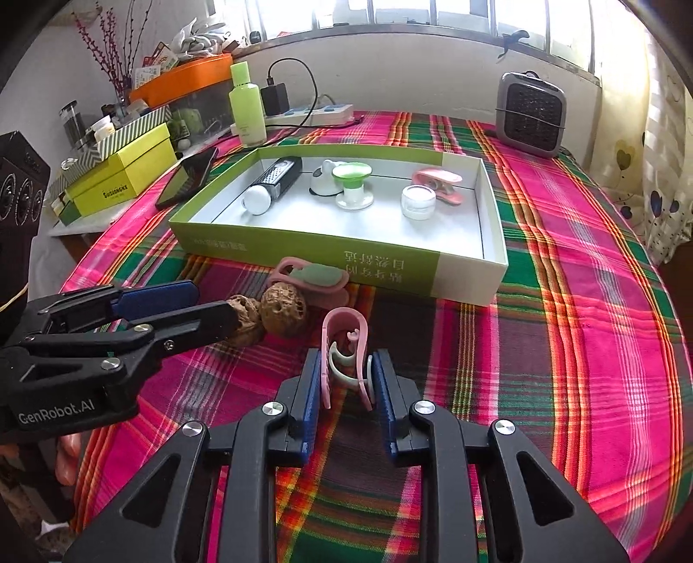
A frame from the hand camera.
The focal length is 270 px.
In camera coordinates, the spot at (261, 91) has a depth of 0.401 meters.
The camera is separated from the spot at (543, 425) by 0.094 meters.
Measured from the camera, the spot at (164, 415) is 0.116 meters away.
